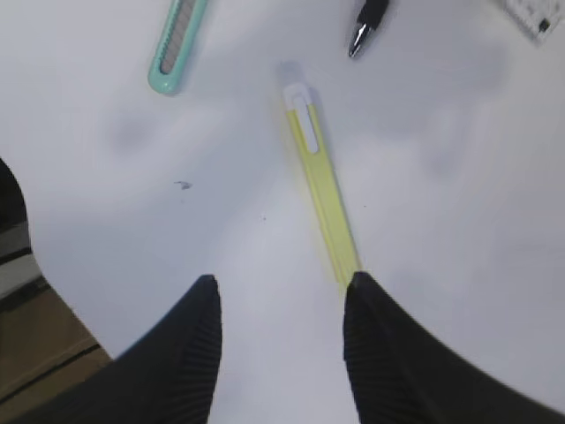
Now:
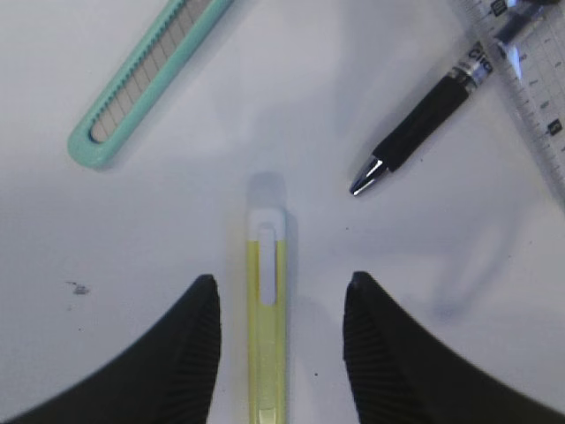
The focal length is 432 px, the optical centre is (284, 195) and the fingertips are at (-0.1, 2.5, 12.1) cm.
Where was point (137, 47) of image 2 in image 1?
out of view
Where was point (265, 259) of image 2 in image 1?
[303, 120]
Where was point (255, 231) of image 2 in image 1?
[290, 102]
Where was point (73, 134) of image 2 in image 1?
[150, 73]
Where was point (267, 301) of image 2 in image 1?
[313, 149]
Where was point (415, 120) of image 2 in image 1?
out of view
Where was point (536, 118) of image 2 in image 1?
out of view
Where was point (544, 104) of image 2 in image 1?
out of view
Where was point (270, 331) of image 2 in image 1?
[321, 171]
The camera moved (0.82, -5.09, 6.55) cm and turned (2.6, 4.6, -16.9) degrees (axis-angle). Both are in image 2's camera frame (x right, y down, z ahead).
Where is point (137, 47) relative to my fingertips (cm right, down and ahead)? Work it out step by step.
Match in image 1: out of view, so can't triangulate
Depth ≈ 15.0 cm
Right of the camera = (x − centre x) × depth ÷ focal length = (137 − 284) × 15.0 ÷ 432 = -5.1 cm
Down from the camera = (y − centre y) × depth ÷ focal length = (47 − 195) × 15.0 ÷ 432 = -5.1 cm
Offset = (right, down, depth) − fingertips = (-5.1, -5.1, 15.0) − (-0.1, 2.5, 12.1) = (-5.0, -7.6, 2.9) cm
Between the fingers? no
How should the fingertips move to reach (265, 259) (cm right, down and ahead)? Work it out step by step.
Match in image 1: (303, 120)
Lens distortion: small
Without the rotation = (303, 120) rotated by (-2.6, -4.6, 16.9) degrees = (287, 144)
Parallax in y = 144 − 259 = -115 px
Pixels from centre = 144 − 195 = -51 px
Depth = (focal length × move down − pixels from centre × move ahead) ÷ parallax = (432 × (-5.09) − (-51) × 6.55) ÷ (-115) = (-2198.88 − (-334.05)) ÷ (-115) = -1864.83 ÷ (-115) = 16.2 cm
Right of the camera = (x − centre x) × depth ÷ focal length = (265 − 284) × 16.2 ÷ 432 = -0.7 cm
Down from the camera = (y − centre y) × depth ÷ focal length = (259 − 195) × 16.2 ÷ 432 = 2.4 cm
Offset = (right, down, depth) − fingertips = (-0.7, 2.4, 16.2) − (-0.1, 2.5, 12.1) = (-0.6, -0.1, 4.1) cm
Between the fingers? no
